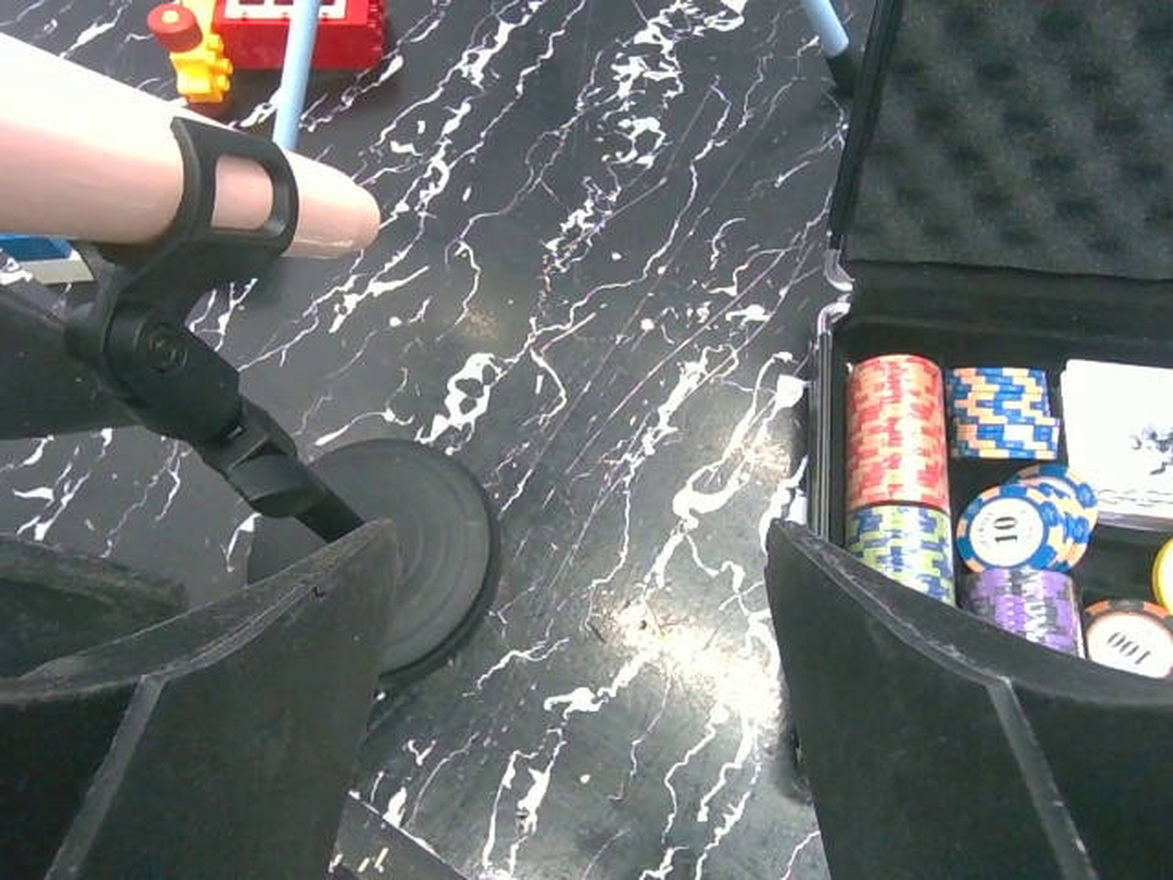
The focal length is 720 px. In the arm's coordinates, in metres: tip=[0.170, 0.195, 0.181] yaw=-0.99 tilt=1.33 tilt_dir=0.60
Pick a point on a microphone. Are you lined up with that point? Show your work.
Microphone: at (92, 164)
Spot straight below the gripper: (620, 677)
Offset right in the picture ≈ -0.095 m
Offset up in the picture ≈ 0.066 m
Picture right, in the arm's axes = (cos(yaw), sin(yaw)) = (cos(-0.99), sin(-0.99)) = (0.549, -0.836)
Picture up, in the arm's axes = (-sin(yaw), cos(yaw)) = (0.836, 0.549)
Move = offset right × picture right + offset up × picture up = -0.095 × (0.549, -0.836) + 0.066 × (0.836, 0.549) = (0.003, 0.116) m
Target = tip + move = (0.170, 0.195) + (0.003, 0.116) = (0.173, 0.311) m
Distance to move = √(0.003² + 0.116²) = 0.116 m
Lined up (within 0.02 m)? 0.116 ≥ 0.02, so no
